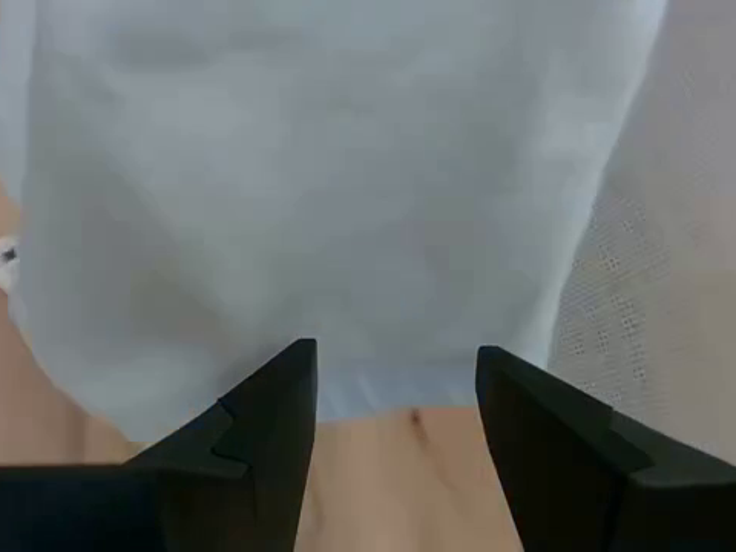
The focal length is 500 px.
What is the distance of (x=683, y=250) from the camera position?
299mm

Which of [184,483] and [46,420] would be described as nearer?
[184,483]

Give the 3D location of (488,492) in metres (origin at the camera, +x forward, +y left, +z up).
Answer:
(0.290, -0.070, -0.127)

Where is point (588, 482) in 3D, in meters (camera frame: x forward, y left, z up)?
(0.067, -0.029, -0.028)

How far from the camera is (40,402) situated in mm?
212

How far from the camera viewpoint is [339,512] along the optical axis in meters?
0.25

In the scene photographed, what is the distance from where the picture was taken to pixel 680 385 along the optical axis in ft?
0.94

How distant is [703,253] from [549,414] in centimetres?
27.4

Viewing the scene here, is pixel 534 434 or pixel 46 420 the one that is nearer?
pixel 534 434

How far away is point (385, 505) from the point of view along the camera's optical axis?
0.855 ft

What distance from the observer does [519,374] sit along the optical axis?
0.09m

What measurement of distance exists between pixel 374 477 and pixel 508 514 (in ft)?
0.29

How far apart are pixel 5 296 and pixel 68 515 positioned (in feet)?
0.78

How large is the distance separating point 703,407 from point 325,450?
20.9cm

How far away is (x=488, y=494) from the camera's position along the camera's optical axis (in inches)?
11.39

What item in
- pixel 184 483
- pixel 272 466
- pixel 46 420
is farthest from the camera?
pixel 46 420

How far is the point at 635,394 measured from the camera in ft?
0.97

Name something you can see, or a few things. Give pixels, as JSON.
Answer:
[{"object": "cloth", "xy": [321, 184]}]
